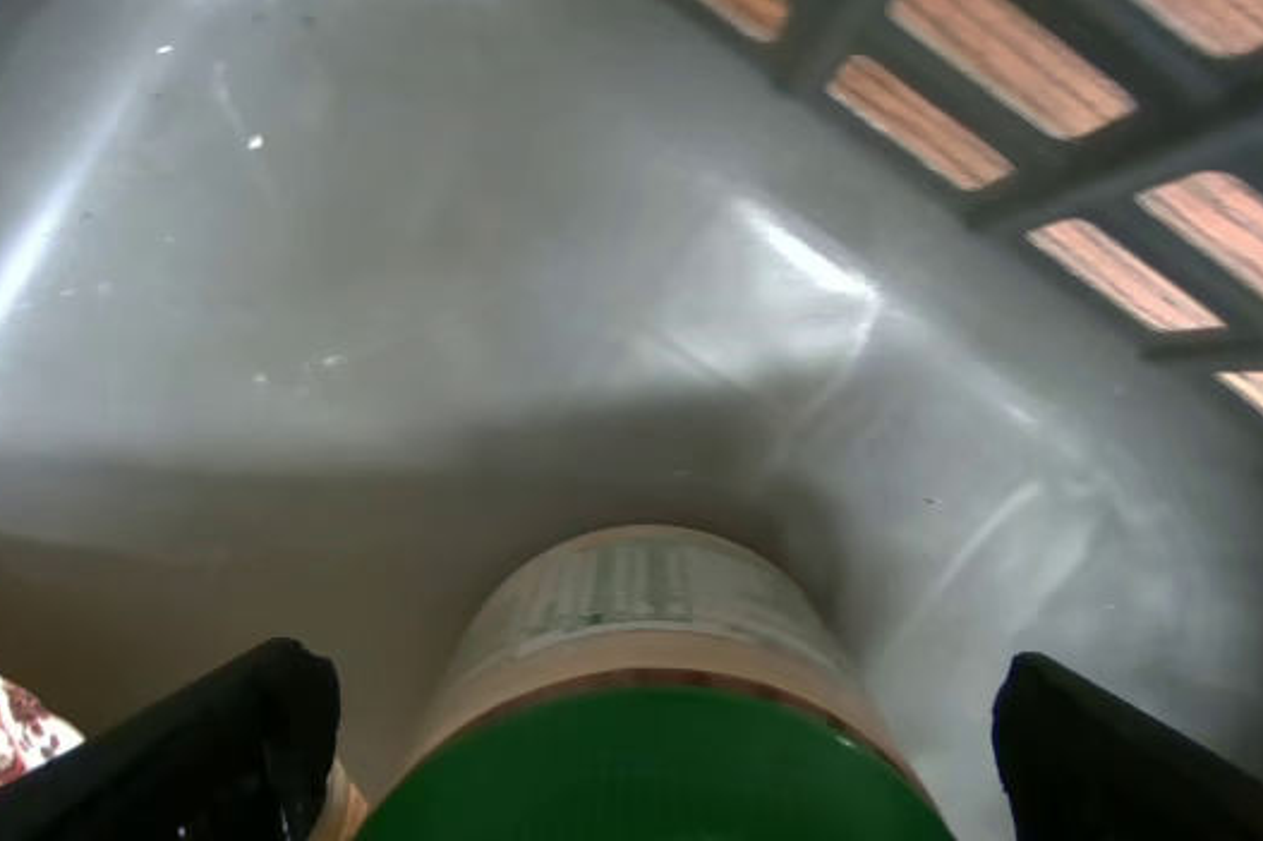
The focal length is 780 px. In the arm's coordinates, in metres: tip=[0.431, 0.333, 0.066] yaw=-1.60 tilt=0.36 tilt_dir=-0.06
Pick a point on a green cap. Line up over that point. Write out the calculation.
Green cap: at (667, 760)
Going straight down, the gripper lands at: (650, 687)
Error right in the picture ≈ 0.001 m
Error up in the picture ≈ 0.004 m
Picture right, in the arm's axes = (cos(yaw), sin(yaw)) = (cos(-1.60), sin(-1.60)) = (-0.029, -1.000)
Picture up, in the arm's axes = (-sin(yaw), cos(yaw)) = (1.000, -0.029)
Move = error right * picture right + error up * picture up = 0.001 * (-0.029, -1.000) + 0.004 * (1.000, -0.029) = (0.004, -0.001) m
New position = tip + move = (0.431, 0.333) + (0.004, -0.001) = (0.435, 0.332) m
Distance to move = sqrt(0.004^2 + (-0.001)^2) = 0.004 m
Lined up to begin with (within 0.02 m)? 0.004 < 0.02, so yes
